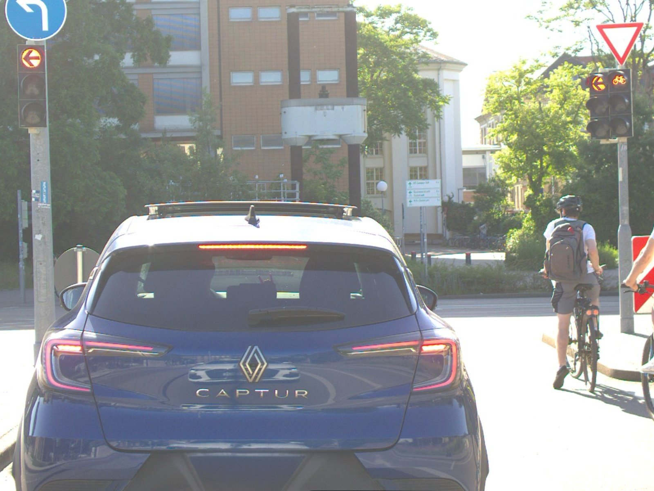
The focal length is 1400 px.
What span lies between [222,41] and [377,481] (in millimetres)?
75640

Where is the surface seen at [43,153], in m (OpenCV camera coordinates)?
(-11.12, -3.60, 54.84)

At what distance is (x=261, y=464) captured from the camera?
4.83 metres

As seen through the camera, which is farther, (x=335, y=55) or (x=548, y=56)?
(x=335, y=55)

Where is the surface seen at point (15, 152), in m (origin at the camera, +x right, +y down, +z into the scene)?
(-11.42, -3.39, 51.14)

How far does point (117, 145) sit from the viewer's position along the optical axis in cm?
6270

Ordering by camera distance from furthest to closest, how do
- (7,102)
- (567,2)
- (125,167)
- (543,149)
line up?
(543,149) → (567,2) → (125,167) → (7,102)

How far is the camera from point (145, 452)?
4849 mm

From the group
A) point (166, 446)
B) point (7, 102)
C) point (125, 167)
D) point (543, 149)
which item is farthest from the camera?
point (543, 149)

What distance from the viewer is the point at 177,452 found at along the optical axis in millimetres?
4874

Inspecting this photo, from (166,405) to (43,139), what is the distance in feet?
160

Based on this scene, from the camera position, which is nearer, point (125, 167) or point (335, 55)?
point (125, 167)

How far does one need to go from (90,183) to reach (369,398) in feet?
161

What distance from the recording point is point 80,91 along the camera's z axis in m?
53.1

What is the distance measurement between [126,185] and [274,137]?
1028 inches

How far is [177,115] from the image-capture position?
79508 mm

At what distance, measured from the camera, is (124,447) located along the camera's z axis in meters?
4.82

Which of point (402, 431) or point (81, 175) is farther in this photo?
point (81, 175)

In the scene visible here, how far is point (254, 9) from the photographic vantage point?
262 feet

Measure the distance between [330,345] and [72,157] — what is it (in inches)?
1906

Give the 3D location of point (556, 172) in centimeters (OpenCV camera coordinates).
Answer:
(1286, -410, 7893)

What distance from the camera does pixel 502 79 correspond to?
7898cm

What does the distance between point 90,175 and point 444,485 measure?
49727 millimetres
